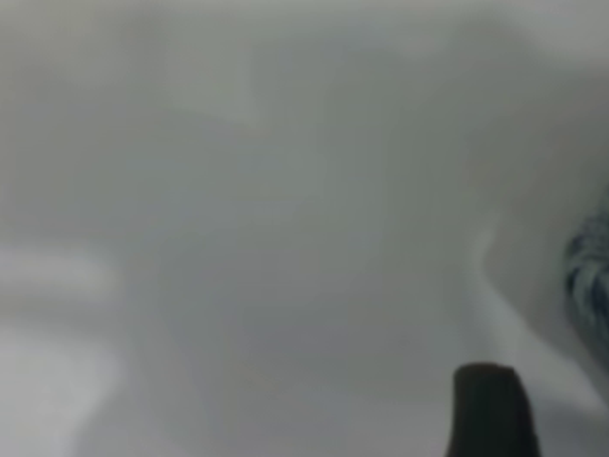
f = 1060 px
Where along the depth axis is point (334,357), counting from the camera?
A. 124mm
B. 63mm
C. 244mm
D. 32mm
A
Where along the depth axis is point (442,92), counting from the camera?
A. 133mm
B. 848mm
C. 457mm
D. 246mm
A
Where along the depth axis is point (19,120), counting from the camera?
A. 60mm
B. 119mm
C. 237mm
B
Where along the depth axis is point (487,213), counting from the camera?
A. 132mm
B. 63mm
A
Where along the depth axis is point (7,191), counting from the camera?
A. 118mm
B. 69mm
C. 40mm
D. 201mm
A
